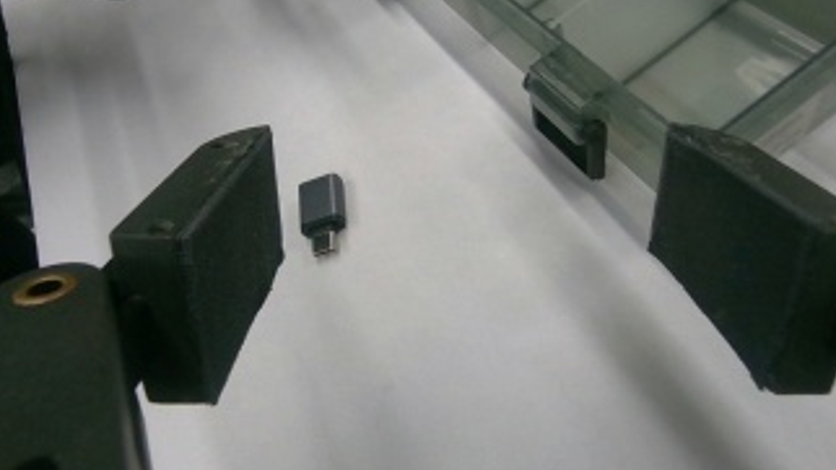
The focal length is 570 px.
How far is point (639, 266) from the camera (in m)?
0.146
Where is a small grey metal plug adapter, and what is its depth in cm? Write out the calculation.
Location: (323, 219)
Opposite edges: (321, 177), (321, 255)
Size in the image = 255 − 177 = 78 px
Physical size ≈ 2.6 cm
Depth = focal length × physical size ÷ size in the image = 570 × 2.6 ÷ 78 = 19.0 cm
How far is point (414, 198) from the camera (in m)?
0.180
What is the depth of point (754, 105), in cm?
11.2
